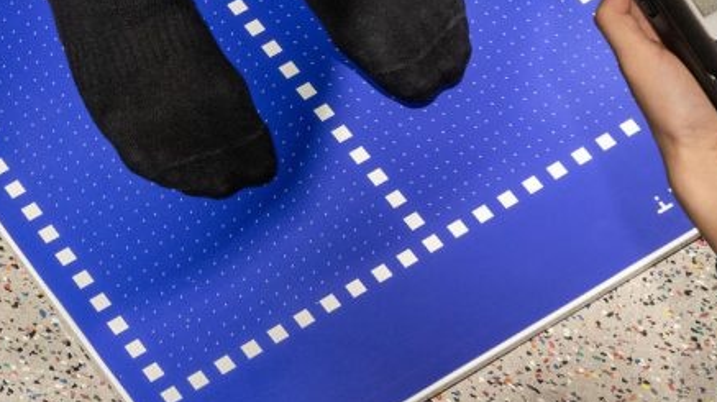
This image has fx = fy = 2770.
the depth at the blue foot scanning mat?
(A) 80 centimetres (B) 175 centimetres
(B)
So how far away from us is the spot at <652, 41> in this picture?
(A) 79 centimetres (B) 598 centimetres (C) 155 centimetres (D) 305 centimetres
(C)
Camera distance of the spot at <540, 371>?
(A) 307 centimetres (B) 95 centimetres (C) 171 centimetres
(C)
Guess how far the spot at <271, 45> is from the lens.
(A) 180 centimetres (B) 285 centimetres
(A)
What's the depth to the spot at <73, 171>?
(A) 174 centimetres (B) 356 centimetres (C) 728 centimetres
(A)
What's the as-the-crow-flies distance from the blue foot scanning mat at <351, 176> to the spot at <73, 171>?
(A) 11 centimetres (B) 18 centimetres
(B)
